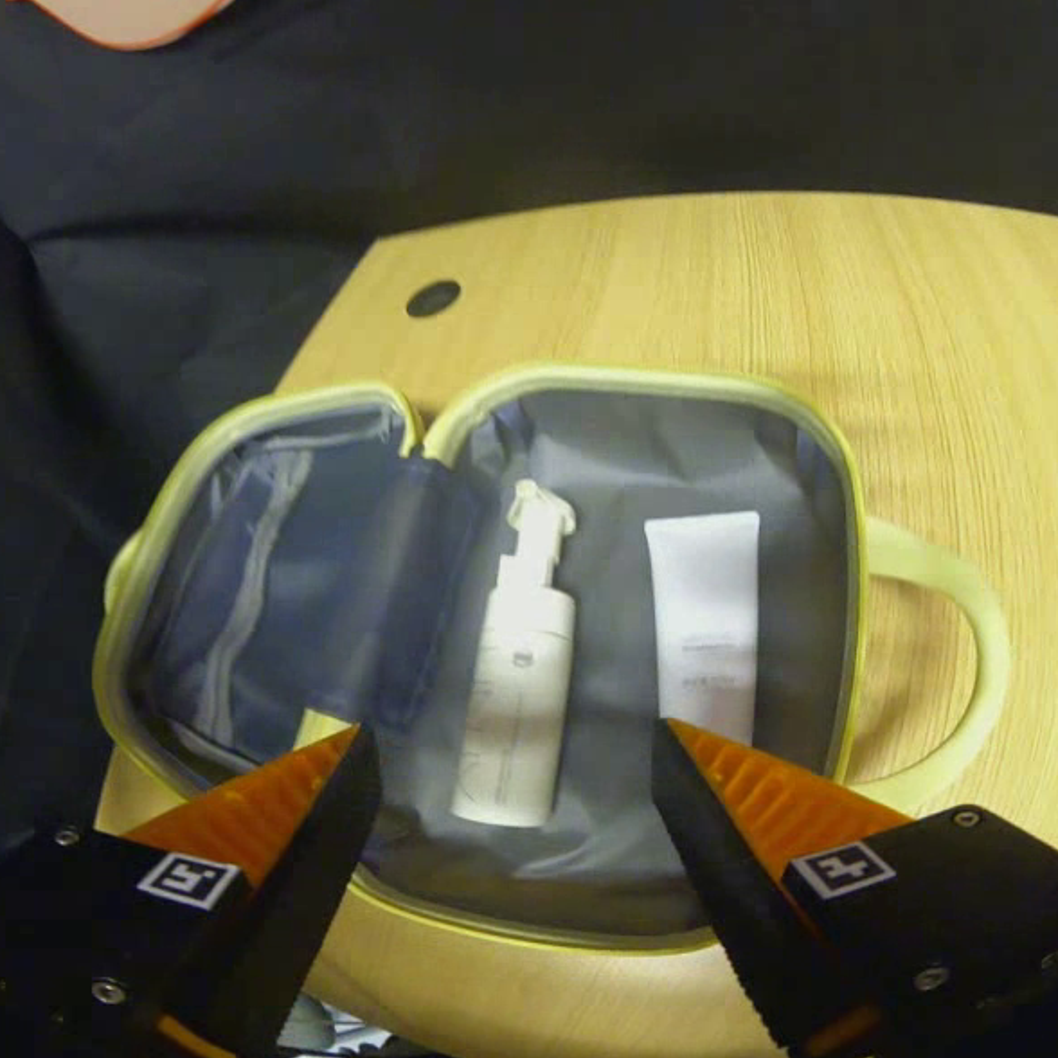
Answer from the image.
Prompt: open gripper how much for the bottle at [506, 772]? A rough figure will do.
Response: 4cm

